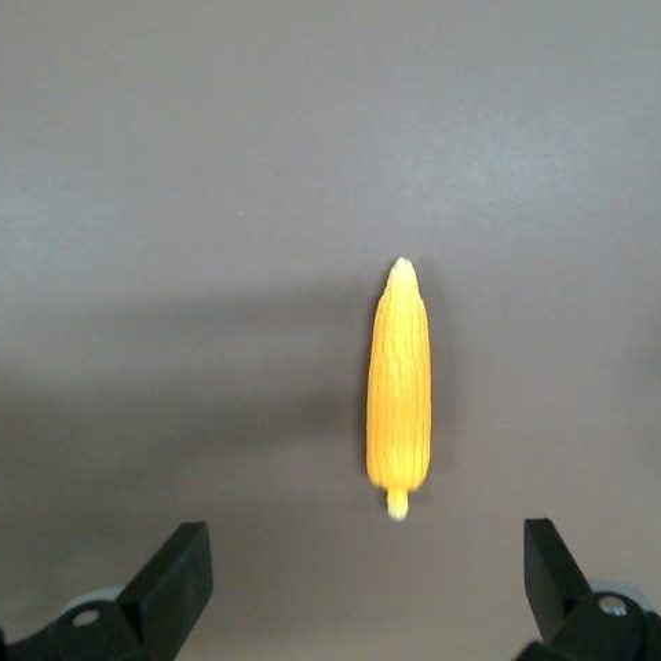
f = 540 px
From the viewpoint of this photo, the cob is 392 mm away.
The span of the cob from edge to edge is 49 mm.
Tip to tip, the cob measures about 206 mm.
